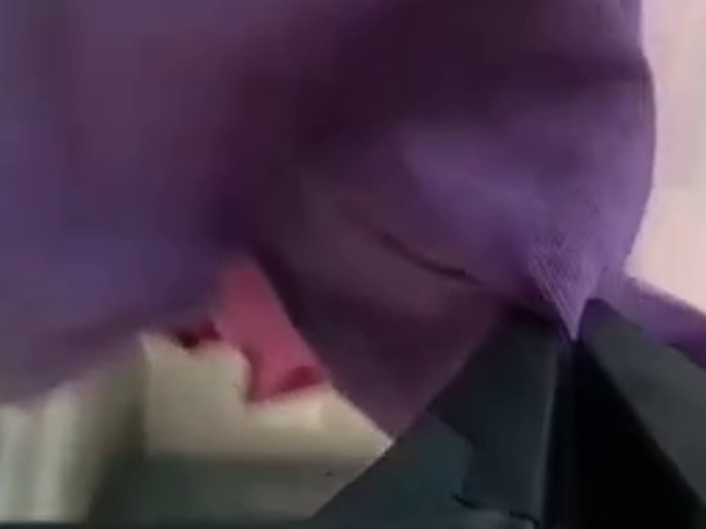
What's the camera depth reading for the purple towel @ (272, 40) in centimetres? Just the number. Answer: 13.2
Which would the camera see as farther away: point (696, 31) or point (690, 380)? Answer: point (696, 31)
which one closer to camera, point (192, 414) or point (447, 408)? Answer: point (447, 408)
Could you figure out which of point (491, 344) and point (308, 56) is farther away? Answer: point (308, 56)
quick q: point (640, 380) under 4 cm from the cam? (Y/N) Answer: N
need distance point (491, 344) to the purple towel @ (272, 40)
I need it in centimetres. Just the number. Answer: 6.4
